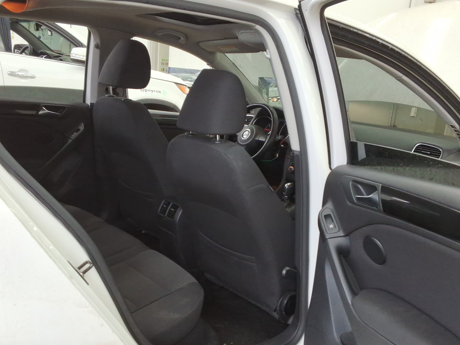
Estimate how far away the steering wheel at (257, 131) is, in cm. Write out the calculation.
Opposite edges: (268, 105), (250, 156)
Physical size ≈ 28.7 cm
Apparent size = √((268 - 250)² + (156 - 105)²) = 54 px
Focal length ≈ 510 px
Distance = focal length · physical size / apparent size = 510 · 28.7 / 54 = 271.1 cm
